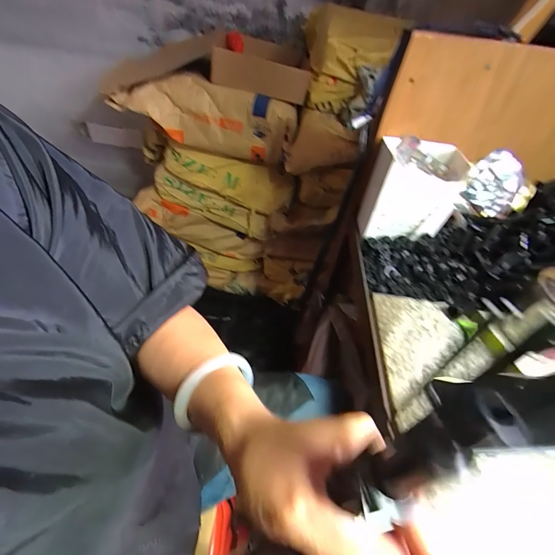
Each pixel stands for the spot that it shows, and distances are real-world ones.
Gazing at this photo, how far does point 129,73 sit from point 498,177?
4.871 ft

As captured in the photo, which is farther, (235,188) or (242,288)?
(242,288)

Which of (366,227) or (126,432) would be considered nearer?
(126,432)

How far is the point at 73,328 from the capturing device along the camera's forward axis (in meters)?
0.190

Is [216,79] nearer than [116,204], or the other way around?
[116,204]

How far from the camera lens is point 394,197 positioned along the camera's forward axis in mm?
481

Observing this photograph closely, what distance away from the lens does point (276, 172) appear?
1071 mm

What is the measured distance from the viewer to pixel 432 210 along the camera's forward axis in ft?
1.615

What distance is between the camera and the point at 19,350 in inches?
6.37

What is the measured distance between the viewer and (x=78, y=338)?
0.197 meters

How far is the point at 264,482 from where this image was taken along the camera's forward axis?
0.145 m

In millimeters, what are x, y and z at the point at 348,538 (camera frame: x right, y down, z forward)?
(29, 108, 125)

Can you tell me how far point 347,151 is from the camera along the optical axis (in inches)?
36.68

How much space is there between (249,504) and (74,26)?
1.774m

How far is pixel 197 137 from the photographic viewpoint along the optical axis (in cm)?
94.0

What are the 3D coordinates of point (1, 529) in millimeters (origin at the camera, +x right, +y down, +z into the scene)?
(-130, 119, 143)

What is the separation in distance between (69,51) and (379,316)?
1.690 m

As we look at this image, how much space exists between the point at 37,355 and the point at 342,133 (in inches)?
37.29

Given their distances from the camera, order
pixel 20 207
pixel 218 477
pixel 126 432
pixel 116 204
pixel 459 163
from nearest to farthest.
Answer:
pixel 20 207
pixel 126 432
pixel 116 204
pixel 218 477
pixel 459 163

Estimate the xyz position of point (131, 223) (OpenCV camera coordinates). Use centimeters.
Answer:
(-13.2, -4.9, 27.3)

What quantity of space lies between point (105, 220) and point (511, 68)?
544mm

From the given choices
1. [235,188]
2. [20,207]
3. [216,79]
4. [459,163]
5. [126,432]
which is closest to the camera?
[20,207]

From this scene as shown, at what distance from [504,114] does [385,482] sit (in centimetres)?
57.6
